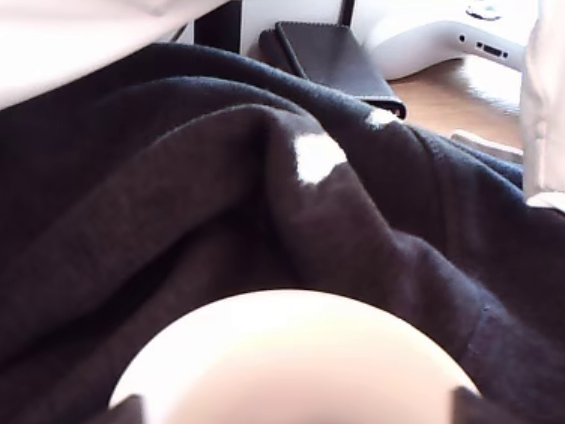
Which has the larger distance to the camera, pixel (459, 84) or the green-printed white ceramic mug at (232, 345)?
pixel (459, 84)

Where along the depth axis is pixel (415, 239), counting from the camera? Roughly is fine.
around 262 mm

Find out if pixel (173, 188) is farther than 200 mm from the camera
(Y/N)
Y

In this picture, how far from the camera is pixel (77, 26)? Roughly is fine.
around 233 mm

